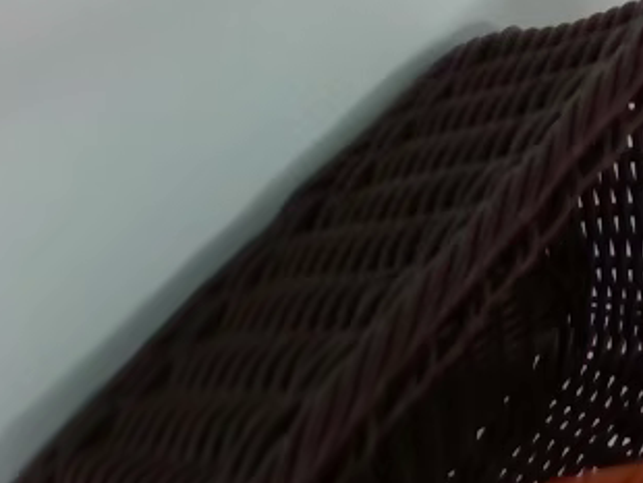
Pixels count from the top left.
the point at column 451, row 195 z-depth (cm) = 29
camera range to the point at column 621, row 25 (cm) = 32
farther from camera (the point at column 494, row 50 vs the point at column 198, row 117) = point at column 494, row 50
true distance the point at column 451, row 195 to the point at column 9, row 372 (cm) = 11
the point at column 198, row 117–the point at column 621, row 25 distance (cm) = 11
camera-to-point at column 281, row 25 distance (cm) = 33
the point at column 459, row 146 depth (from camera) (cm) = 32
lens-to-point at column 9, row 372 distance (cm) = 28
